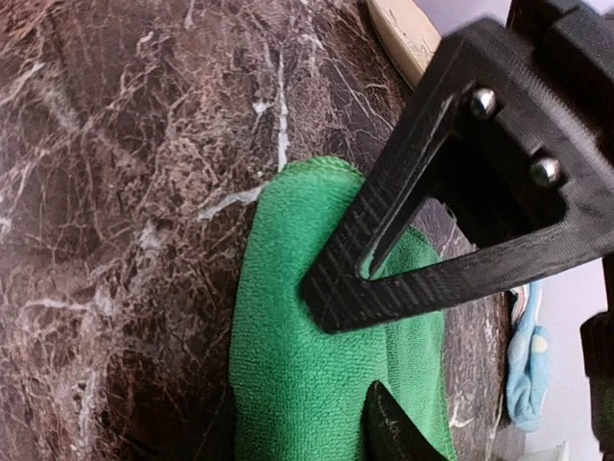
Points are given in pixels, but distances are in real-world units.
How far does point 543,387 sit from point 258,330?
38.0 centimetres

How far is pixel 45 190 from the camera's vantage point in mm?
78

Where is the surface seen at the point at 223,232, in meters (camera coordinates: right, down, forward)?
(-0.027, 0.001, 0.118)

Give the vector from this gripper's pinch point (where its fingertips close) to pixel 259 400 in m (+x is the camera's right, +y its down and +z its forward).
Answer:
(-0.011, -0.007, -0.014)

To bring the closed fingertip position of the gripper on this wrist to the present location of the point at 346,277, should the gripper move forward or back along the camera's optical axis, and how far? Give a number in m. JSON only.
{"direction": "back", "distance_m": 0.017}

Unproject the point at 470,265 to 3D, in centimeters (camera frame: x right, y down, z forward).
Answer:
(3.6, 0.7, 6.3)

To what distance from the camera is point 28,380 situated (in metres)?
0.06

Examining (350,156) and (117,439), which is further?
(350,156)

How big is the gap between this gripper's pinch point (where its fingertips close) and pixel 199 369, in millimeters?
34

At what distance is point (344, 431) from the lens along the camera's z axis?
0.07 meters

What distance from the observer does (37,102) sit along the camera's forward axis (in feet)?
0.26

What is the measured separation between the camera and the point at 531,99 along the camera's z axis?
5.7 centimetres

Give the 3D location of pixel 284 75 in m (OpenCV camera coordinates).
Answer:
(-0.007, -0.083, 0.163)

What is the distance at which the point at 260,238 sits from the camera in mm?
101

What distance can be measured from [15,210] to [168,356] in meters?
0.07

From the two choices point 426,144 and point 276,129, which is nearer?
point 426,144

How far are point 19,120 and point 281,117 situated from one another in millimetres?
114

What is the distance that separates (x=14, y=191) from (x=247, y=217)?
0.08 meters

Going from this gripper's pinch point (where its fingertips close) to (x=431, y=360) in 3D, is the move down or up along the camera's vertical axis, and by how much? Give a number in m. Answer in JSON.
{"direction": "down", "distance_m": 0.019}

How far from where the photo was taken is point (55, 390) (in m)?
0.07

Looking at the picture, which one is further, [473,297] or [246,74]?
[246,74]

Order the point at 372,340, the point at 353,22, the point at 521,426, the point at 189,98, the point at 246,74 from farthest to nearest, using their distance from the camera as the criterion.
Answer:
1. the point at 521,426
2. the point at 353,22
3. the point at 246,74
4. the point at 189,98
5. the point at 372,340

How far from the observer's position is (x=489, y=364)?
0.28m

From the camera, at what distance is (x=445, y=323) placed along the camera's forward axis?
22.0 cm

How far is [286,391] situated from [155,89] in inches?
4.46

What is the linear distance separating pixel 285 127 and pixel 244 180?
41mm

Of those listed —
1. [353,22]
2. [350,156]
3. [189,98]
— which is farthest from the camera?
[353,22]
